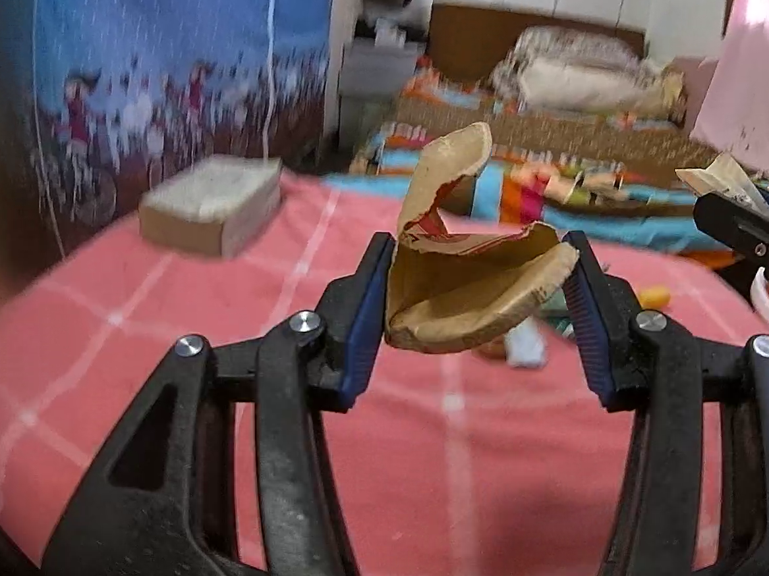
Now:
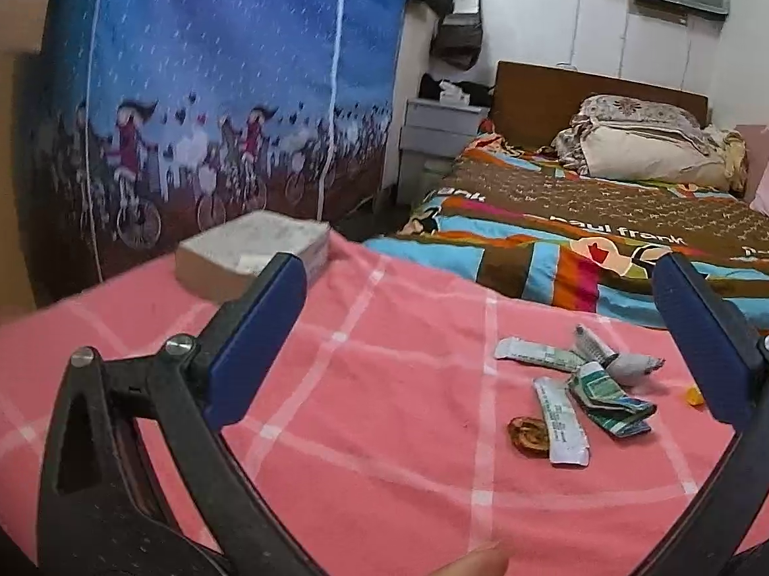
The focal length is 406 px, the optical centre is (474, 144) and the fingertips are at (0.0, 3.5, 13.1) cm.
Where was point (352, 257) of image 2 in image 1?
[304, 194]
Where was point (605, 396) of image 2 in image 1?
[555, 306]
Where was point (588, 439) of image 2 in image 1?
[542, 343]
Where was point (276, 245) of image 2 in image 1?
[233, 189]
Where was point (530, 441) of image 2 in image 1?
[489, 347]
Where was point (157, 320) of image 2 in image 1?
[129, 278]
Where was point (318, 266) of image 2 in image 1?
[272, 205]
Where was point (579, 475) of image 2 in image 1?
[538, 375]
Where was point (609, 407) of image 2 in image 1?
[560, 315]
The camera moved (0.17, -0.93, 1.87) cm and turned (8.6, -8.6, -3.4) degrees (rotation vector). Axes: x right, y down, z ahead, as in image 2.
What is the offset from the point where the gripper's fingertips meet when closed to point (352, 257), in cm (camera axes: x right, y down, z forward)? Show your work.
Match in image 1: (304, 194)
Lens distortion: too large to triangulate
Depth by eye: about 35.1 cm
Right of the camera: about -11.3 cm
Down from the camera: about 10.4 cm
Offset = (right, down, depth) - fingertips = (-11.3, 10.4, 35.1) - (0.0, 3.5, 13.1) = (-11.3, 6.9, 22.0) cm
Between the fingers? no
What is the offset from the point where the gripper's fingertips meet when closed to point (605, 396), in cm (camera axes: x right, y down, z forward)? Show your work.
Match in image 1: (555, 306)
Lens distortion: too large to triangulate
Depth by eye: about 20.2 cm
Right of the camera: about 7.9 cm
Down from the camera: about 15.3 cm
Offset = (right, down, depth) - fingertips = (7.9, 15.3, 20.2) - (0.0, 3.5, 13.1) = (7.9, 11.8, 7.1) cm
Between the fingers? no
